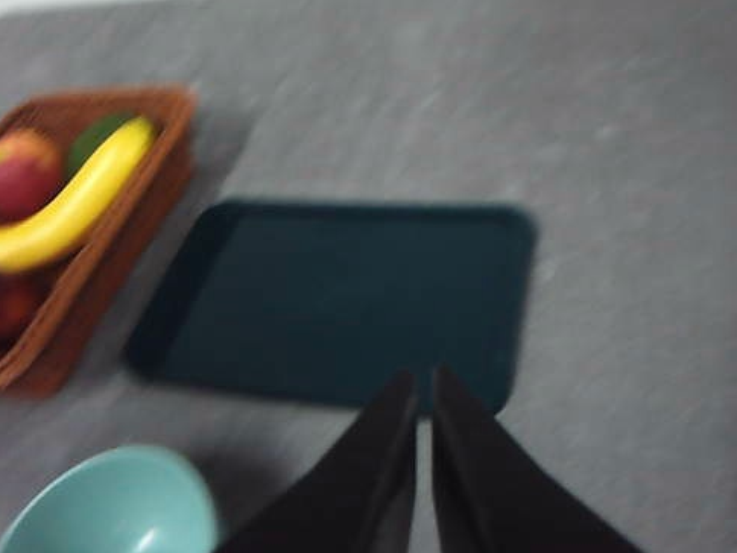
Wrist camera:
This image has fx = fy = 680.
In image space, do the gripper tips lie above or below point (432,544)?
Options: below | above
above
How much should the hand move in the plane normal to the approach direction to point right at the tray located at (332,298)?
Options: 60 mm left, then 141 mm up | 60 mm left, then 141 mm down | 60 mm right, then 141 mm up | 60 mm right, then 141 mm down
60 mm left, then 141 mm down
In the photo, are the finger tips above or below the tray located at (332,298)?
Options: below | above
below
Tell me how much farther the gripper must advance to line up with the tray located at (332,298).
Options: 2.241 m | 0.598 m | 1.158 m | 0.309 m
0.309 m
